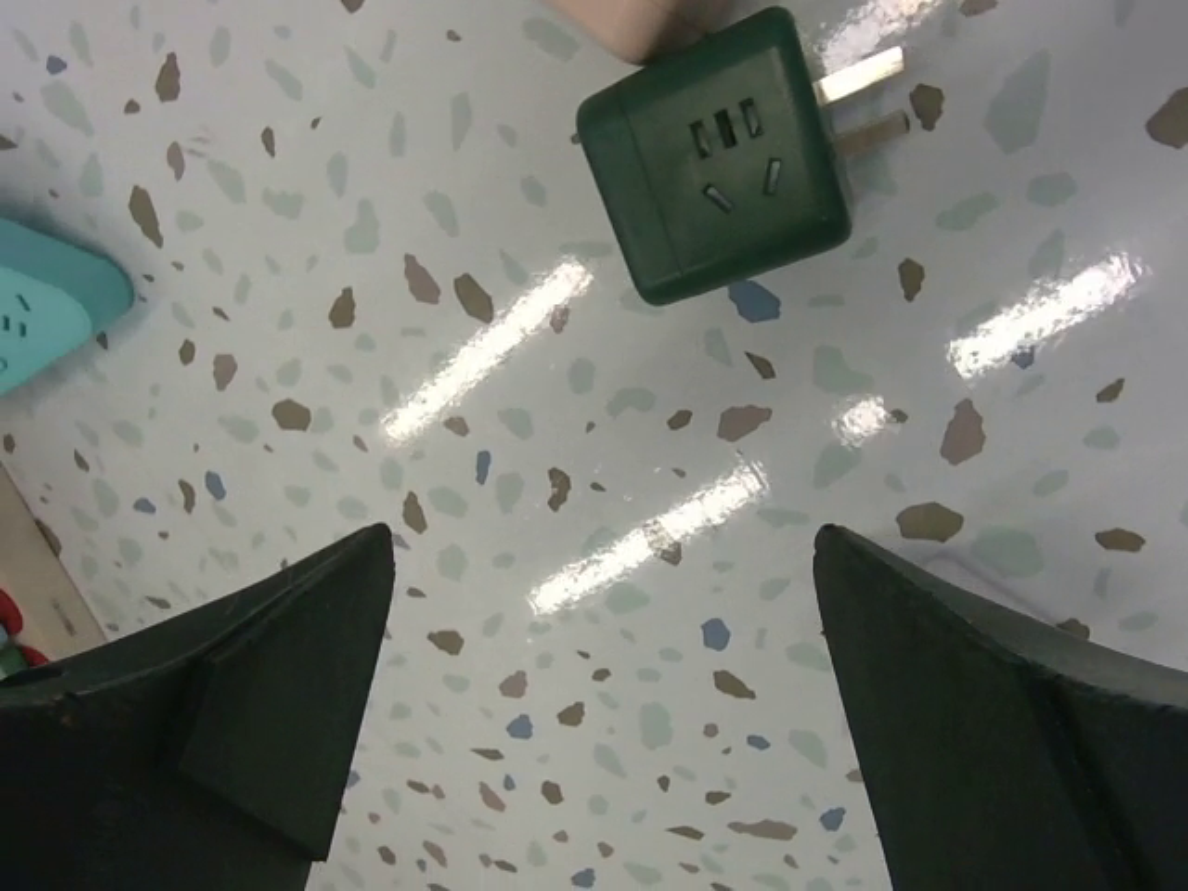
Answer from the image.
> Let me know the depth of the dark green adapter cube seen at <724, 156>. I need it in millimetres. Just the number.
173
> Compared to 100 millimetres, is the dark green adapter cube seen at <724, 156> wider?
Nope.
